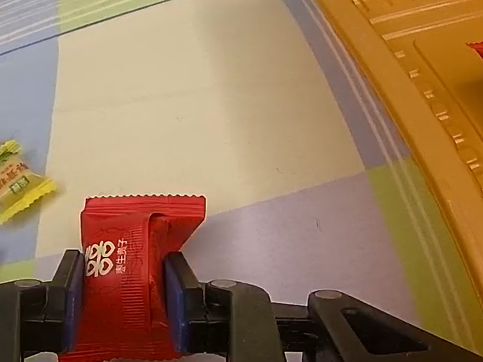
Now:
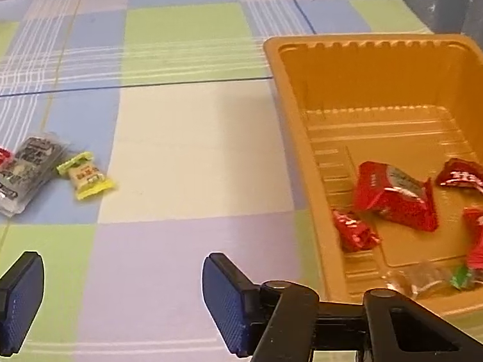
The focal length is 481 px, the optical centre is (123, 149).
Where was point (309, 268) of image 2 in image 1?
[417, 277]
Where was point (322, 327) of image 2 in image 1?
on the gripper
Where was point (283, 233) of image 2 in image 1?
[357, 217]
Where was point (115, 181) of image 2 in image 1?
[57, 179]
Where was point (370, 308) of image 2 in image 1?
on the gripper
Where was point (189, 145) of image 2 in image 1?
[168, 94]
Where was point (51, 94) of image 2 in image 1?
out of view
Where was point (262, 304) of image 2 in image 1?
on the gripper
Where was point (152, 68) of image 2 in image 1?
out of view
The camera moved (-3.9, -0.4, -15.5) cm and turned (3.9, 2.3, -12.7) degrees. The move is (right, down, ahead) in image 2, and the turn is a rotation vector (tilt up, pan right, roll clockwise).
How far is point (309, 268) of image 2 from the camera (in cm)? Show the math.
Match in image 1: (417, 277)
Lens distortion: too large to triangulate
Estimated depth ≈ 29.7 cm
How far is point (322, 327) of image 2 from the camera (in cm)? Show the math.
Match in image 1: it moves with the camera, so can't triangulate
Estimated depth ≈ 8.4 cm
